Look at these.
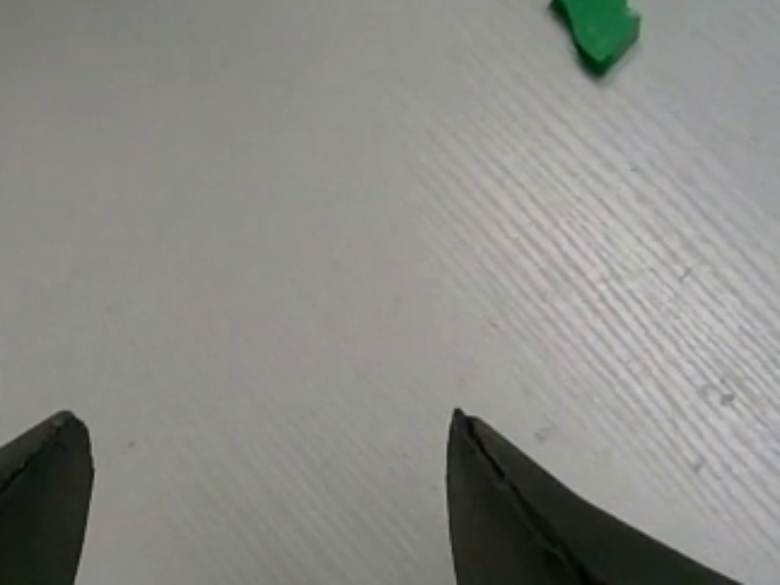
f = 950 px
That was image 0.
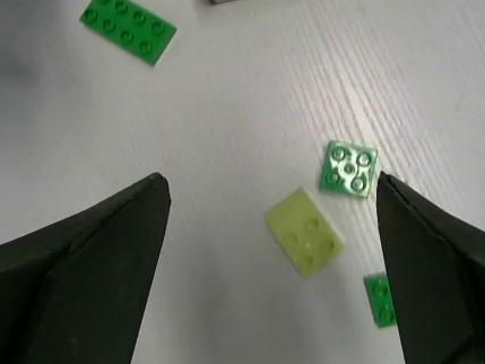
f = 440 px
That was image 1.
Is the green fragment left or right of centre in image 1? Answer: left
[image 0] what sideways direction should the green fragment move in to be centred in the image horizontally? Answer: left
